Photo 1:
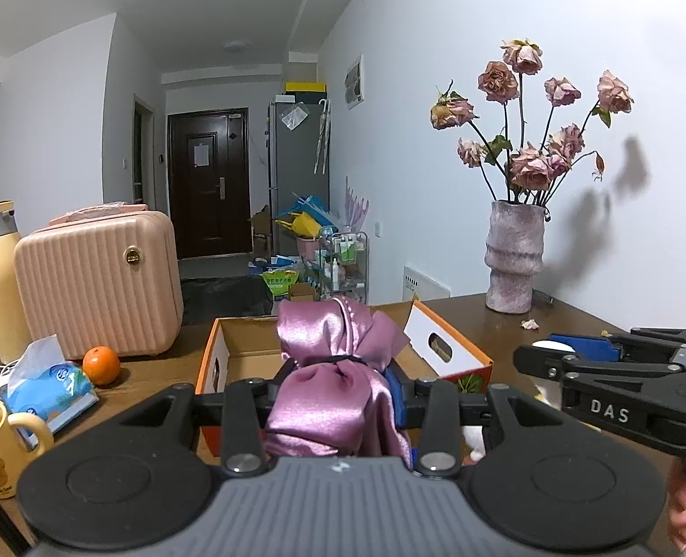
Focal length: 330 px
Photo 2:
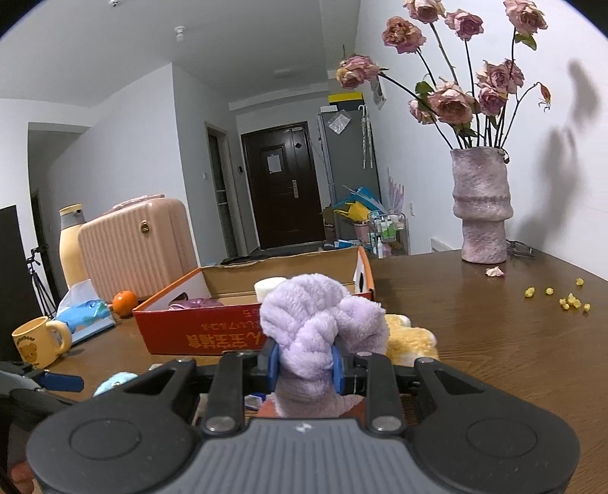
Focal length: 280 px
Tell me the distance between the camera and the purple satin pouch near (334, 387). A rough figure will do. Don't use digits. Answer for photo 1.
eleven centimetres
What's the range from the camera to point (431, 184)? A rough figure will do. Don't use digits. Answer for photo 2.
one hundred thirty-seven centimetres
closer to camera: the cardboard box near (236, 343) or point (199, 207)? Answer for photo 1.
the cardboard box near (236, 343)
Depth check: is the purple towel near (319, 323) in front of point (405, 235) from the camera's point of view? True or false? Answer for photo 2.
true
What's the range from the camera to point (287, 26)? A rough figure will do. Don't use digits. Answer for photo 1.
two hundred sixty-eight centimetres
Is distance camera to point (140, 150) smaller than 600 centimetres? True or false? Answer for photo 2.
true
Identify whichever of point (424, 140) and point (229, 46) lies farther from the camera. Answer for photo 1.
point (229, 46)
